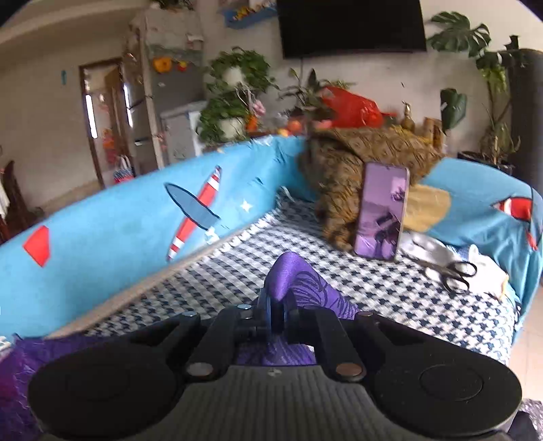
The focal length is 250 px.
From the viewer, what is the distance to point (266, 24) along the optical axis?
4.256ft

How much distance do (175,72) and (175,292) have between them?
214.9cm

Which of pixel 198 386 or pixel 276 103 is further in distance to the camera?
pixel 276 103

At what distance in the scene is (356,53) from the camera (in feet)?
3.403

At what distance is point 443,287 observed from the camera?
31.4cm

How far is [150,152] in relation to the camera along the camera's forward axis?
1.967 metres

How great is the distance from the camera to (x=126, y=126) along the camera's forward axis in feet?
7.438

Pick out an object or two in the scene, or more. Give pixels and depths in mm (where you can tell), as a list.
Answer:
- brown patterned cloth [356,163]: 397 mm
- purple garment [299,282]
- phone [382,210]: 387 mm

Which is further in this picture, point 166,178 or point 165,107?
point 165,107

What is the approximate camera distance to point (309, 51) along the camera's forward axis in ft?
3.836

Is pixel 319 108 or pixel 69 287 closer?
pixel 69 287

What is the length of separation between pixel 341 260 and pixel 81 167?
3.987 meters

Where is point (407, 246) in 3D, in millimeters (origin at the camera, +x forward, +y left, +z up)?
(410, -240, -19)

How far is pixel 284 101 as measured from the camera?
1470 mm

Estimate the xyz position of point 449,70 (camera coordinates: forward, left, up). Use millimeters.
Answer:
(760, -813, 765)

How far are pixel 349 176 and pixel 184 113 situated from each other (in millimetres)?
1555

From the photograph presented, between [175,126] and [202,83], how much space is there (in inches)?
25.96

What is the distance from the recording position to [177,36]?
156.6cm
